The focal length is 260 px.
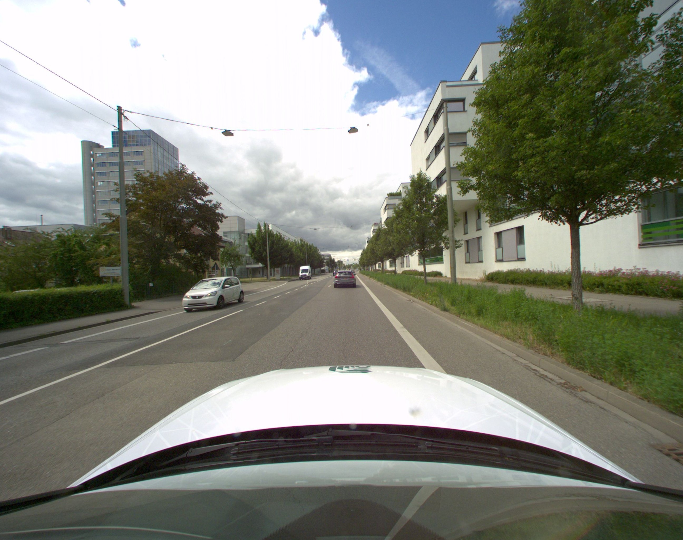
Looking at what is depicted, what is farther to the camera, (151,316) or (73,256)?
(73,256)

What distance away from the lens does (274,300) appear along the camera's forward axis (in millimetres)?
13525

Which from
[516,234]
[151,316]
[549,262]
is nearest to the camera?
[151,316]

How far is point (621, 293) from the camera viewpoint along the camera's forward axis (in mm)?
9660

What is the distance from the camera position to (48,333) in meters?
7.84

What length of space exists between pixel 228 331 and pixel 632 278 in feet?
45.5

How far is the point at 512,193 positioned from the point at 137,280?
75.6ft

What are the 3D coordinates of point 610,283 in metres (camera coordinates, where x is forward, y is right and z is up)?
(9.91, 10.25, -0.56)

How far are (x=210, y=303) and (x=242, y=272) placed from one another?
72.1m

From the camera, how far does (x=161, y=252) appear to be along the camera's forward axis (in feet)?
66.7

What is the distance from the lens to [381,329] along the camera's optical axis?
6.38 m

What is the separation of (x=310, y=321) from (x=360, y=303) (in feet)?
13.9

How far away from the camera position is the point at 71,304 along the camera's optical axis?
10.6 m

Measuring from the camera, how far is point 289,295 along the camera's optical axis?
16.5 metres

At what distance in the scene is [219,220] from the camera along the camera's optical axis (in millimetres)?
21685

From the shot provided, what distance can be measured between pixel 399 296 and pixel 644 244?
32.7 ft

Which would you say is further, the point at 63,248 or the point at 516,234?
the point at 63,248

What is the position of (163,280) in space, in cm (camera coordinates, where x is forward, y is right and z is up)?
(1987, -1421, -96)

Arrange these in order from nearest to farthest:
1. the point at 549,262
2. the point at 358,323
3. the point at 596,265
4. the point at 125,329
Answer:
the point at 358,323 → the point at 125,329 → the point at 596,265 → the point at 549,262

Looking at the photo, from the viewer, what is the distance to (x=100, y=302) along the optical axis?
11.6m

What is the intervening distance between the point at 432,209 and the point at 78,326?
16.8 m

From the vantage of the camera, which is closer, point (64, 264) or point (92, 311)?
point (92, 311)

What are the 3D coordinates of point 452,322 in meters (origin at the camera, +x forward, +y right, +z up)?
(6.98, 2.91, -1.45)
